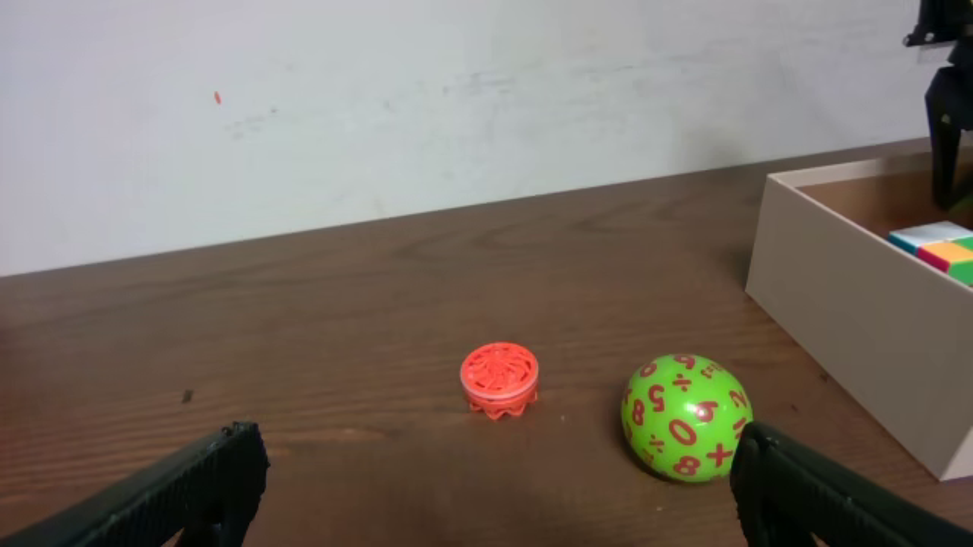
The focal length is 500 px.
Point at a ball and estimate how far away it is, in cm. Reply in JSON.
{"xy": [687, 411], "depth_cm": 23.5}
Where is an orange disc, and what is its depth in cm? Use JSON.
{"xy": [497, 371], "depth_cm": 32.1}
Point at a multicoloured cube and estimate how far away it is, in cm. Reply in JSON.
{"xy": [937, 242], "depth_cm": 30.7}
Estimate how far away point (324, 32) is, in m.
0.496
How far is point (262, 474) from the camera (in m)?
0.097
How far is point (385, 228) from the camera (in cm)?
58.3
